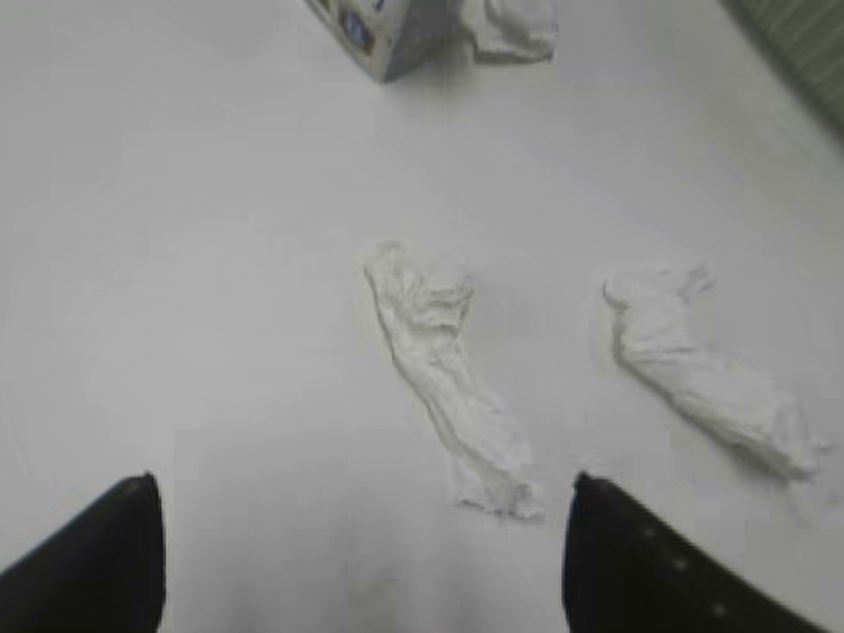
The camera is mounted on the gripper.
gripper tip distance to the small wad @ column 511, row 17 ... 28 cm.
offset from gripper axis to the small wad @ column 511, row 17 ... 7 cm right / 8 cm up.
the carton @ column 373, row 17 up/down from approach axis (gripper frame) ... 8 cm up.
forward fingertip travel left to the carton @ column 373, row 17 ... 23 cm.
